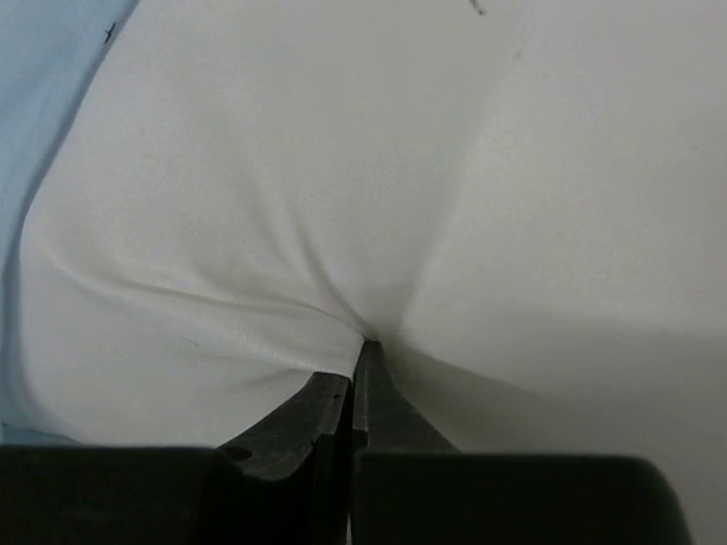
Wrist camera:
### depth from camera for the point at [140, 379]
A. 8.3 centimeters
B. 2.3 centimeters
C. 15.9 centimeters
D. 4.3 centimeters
C

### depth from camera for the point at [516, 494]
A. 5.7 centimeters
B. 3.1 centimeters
B

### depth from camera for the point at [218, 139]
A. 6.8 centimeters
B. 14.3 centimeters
B

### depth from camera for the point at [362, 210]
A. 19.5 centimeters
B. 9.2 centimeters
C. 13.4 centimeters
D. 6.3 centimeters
C

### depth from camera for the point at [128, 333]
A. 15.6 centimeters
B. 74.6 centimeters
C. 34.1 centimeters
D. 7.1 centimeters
A

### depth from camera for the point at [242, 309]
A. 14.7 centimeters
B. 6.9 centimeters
A

